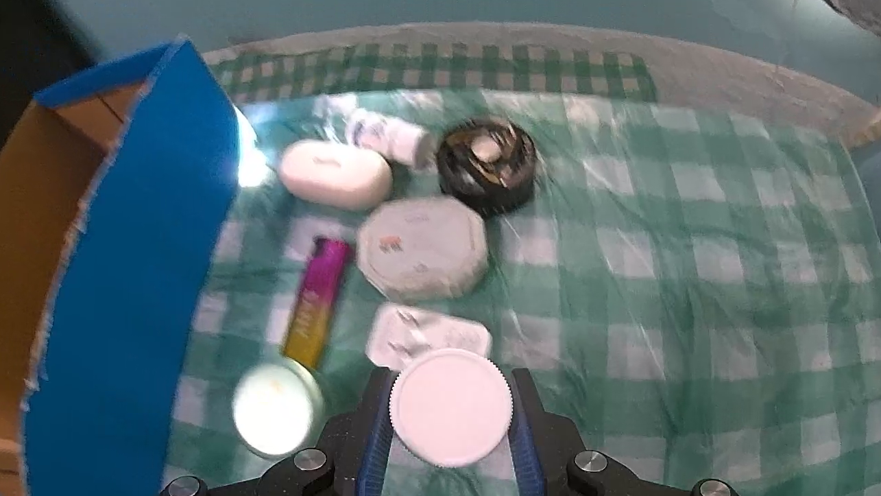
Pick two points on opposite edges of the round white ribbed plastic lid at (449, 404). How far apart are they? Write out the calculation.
True size ≈ 2.9 cm
Edge pixels: (409, 365), (494, 449)
Size in pixels = √((494 − 409)² + (449 − 365)²) = 120 px
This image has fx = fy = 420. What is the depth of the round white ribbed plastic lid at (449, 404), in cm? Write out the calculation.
Depth = focal length × true size ÷ size in pixels = 420 × 2.9 ÷ 120 = 10.2 cm
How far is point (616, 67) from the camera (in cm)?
71.1
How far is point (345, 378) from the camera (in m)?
0.22
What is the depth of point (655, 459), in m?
0.18
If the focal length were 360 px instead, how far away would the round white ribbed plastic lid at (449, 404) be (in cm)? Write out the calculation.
Depth = focal length × true size ÷ size in pixels = 360 × 2.9 ÷ 120 = 8.7 cm
